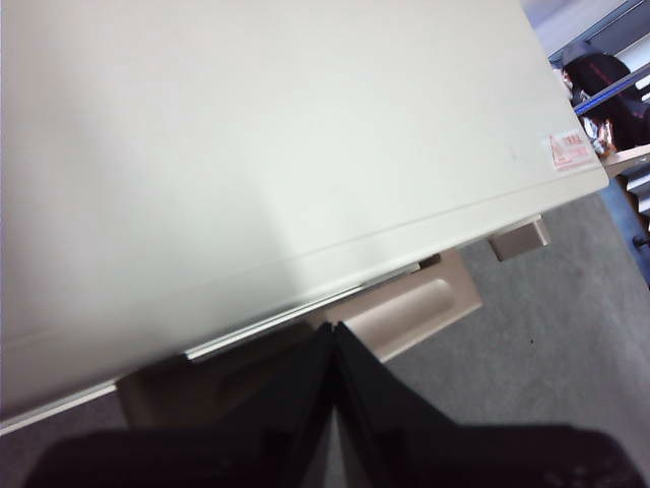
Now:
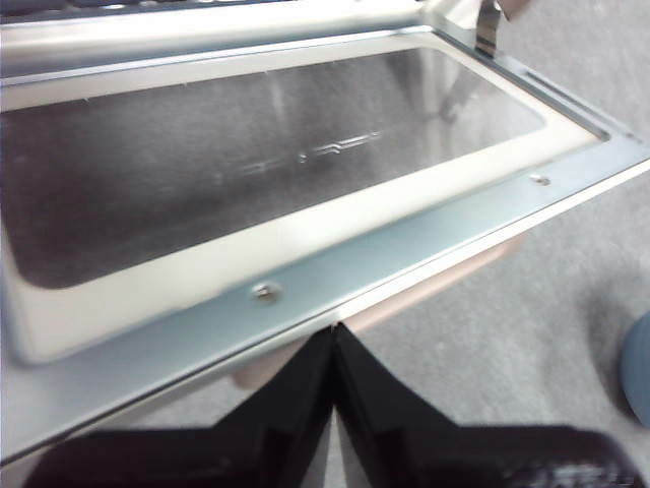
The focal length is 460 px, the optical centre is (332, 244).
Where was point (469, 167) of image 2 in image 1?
out of view
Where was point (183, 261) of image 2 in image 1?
out of view
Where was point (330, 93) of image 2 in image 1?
hidden
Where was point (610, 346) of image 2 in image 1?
out of view
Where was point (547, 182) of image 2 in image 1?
out of view
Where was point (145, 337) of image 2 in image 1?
out of view
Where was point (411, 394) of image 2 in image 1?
on the gripper
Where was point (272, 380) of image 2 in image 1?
on the gripper
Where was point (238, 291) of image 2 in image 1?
out of view
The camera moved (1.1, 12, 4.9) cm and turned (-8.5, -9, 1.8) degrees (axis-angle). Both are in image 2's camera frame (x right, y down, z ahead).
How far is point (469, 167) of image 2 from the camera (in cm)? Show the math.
In image 1: out of view, so can't triangulate
Depth ≈ 18.5 cm
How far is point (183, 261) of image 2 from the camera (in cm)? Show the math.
In image 1: out of view, so can't triangulate
Depth ≈ 13.9 cm
